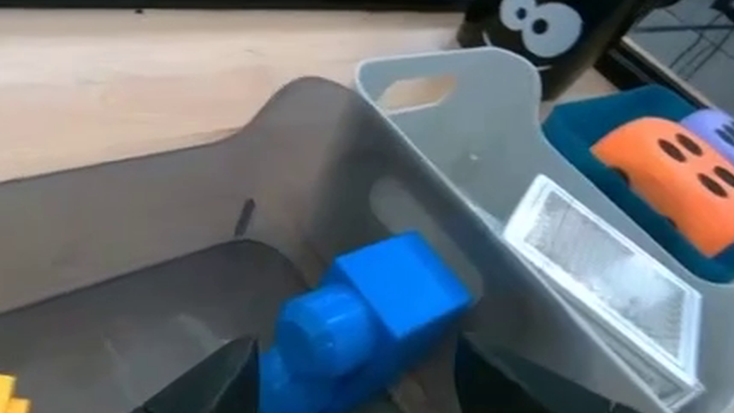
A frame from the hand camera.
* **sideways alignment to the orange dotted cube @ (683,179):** Right 0.180 m.
